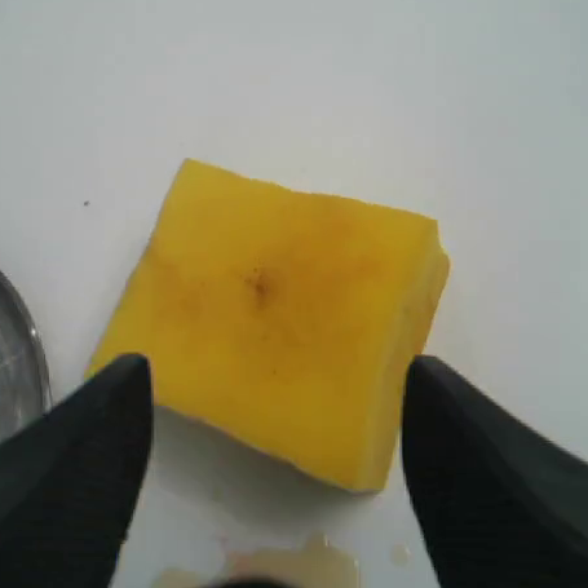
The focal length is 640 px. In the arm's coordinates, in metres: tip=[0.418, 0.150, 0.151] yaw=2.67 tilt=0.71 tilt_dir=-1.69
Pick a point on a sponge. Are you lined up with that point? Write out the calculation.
Sponge: at (277, 306)
Going straight down, the gripper lands at: (354, 445)
Error right in the image ≈ -0.028 m
Error up in the image ≈ 0.051 m
Image right, in the arm's axes = (cos(yaw), sin(yaw)) = (cos(2.67), sin(2.67)) = (-0.891, 0.454)
Image up, in the arm's axes = (-sin(yaw), cos(yaw)) = (-0.454, -0.891)
Move = error right × image right + error up × image up = -0.028 × (-0.891, 0.454) + 0.051 × (-0.454, -0.891) = (0.002, -0.058) m
Goal = tip + move = (0.418, 0.150) + (0.002, -0.058) = (0.420, 0.092) m
Distance to move = √(0.002² + (-0.058)²) = 0.058 m
Lined up (within 0.02 m)? 0.058 ≥ 0.02, so no
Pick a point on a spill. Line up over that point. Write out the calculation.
Spill: at (274, 569)
Going straight down, the gripper lands at: (354, 445)
Error right in the image ≈ -0.043 m
Error up in the image ≈ -0.049 m
Image right, in the arm's axes = (cos(yaw), sin(yaw)) = (cos(2.67), sin(2.67)) = (-0.891, 0.454)
Image up, in the arm's axes = (-sin(yaw), cos(yaw)) = (-0.454, -0.891)
Move = error right × image right + error up × image up = -0.043 × (-0.891, 0.454) + (-0.049) × (-0.454, -0.891) = (0.061, 0.024) m
Goal = tip + move = (0.418, 0.150) + (0.061, 0.024) = (0.479, 0.174) m
Distance to move = √(0.061² + 0.024²) = 0.066 m
Lined up before the move (within 0.02 m)? 0.066 ≥ 0.02, so no
